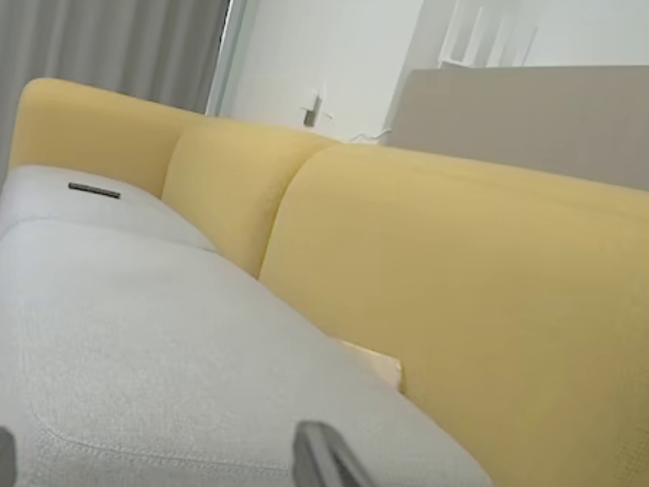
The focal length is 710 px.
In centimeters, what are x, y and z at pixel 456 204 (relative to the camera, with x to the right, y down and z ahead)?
(18.9, -5.2, 116.8)

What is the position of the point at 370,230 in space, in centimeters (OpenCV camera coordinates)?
(7.7, -1.9, 135.3)

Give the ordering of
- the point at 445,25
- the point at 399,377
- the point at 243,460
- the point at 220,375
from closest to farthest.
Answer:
the point at 243,460 → the point at 220,375 → the point at 399,377 → the point at 445,25

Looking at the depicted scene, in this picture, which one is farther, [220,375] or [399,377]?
[399,377]

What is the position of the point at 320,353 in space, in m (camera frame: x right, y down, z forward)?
(-0.005, 0.157, 1.038)

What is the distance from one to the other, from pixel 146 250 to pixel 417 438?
28.66 inches

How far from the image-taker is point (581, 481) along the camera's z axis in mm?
806

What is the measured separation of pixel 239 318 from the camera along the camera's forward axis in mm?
1076

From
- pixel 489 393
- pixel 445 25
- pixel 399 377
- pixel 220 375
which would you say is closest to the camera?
pixel 220 375

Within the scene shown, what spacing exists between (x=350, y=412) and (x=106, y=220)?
3.297 ft

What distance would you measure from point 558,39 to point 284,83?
112.2 cm

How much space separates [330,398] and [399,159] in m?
0.697

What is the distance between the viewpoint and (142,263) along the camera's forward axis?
1242mm

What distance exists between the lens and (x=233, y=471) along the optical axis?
2.127 ft

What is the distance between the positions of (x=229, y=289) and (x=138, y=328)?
15.91 inches

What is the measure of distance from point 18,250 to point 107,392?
0.687 metres

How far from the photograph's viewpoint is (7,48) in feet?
11.166

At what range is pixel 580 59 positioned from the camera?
1889 mm

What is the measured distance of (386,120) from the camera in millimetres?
2072

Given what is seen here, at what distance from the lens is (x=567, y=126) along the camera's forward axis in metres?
1.474

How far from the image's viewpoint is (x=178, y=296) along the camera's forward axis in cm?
107.7

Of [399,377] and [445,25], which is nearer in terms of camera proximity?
[399,377]
